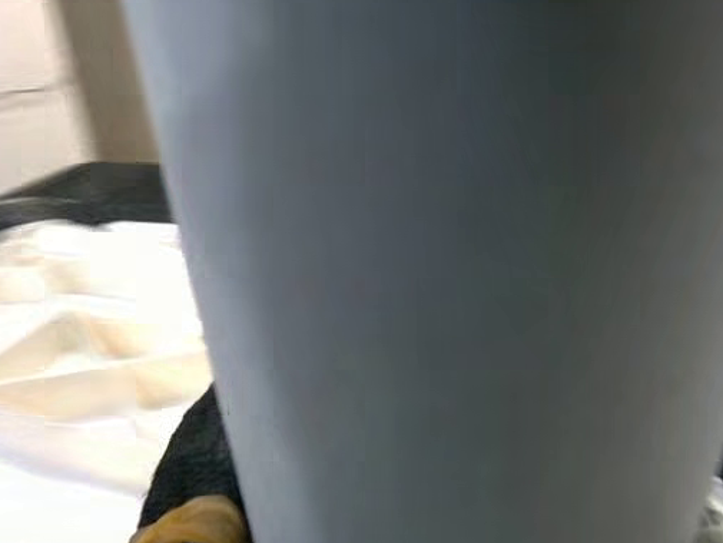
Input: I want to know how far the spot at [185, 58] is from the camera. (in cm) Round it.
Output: 4
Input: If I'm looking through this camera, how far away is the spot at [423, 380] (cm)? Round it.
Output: 5
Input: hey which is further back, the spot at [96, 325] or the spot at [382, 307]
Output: spot at [96, 325]
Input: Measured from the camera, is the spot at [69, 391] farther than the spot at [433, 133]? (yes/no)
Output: Yes
